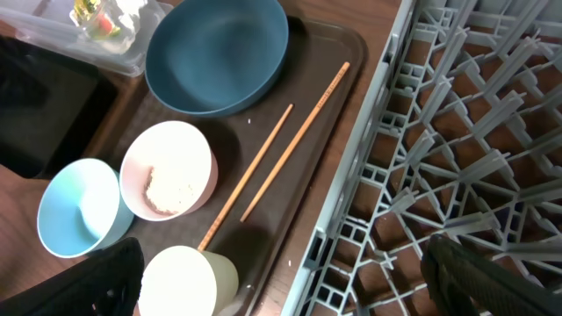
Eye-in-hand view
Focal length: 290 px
Find: distance between gripper tips and the cup located at (84, 216).
Answer:
approx 15.5 inches
